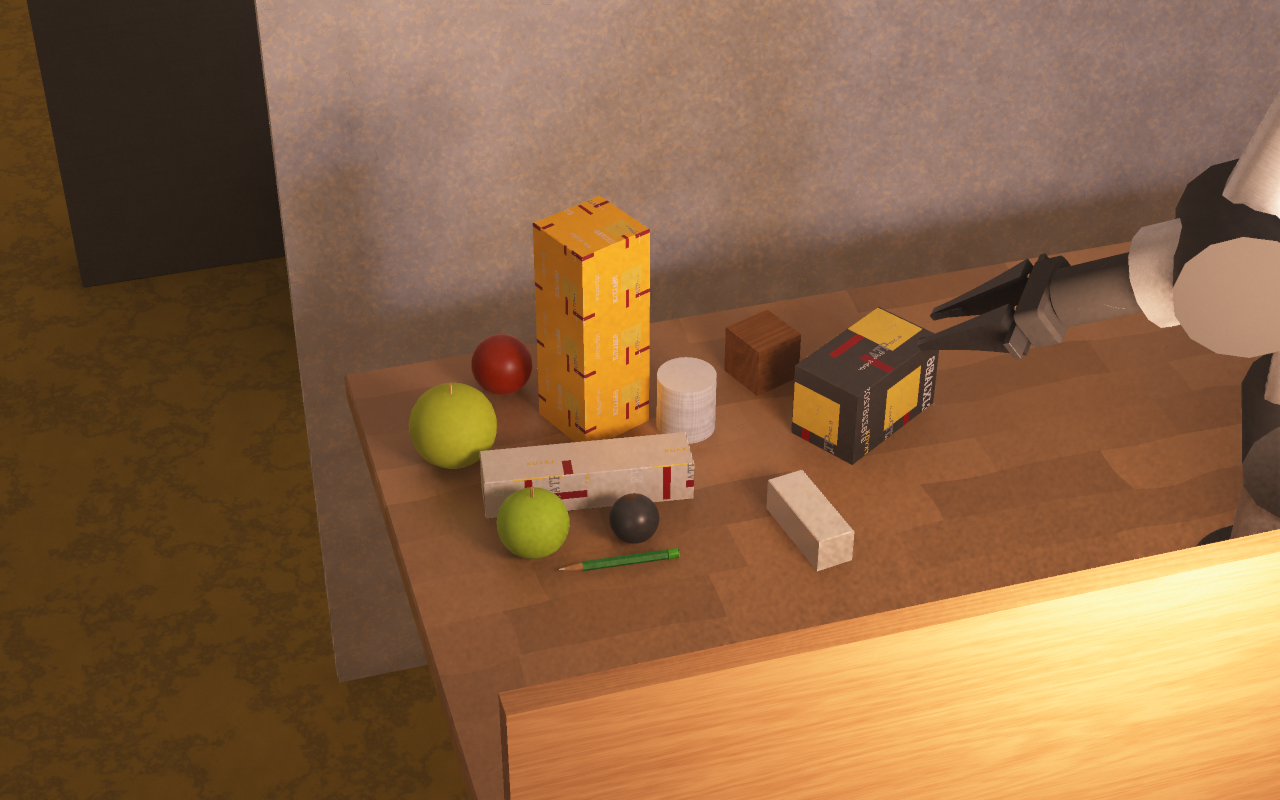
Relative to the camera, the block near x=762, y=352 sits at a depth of 6 ft.
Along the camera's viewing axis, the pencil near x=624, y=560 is 6 ft out.
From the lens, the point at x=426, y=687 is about 9 ft away.
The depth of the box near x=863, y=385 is 6 ft.
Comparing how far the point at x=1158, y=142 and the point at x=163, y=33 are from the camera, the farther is the point at x=163, y=33.
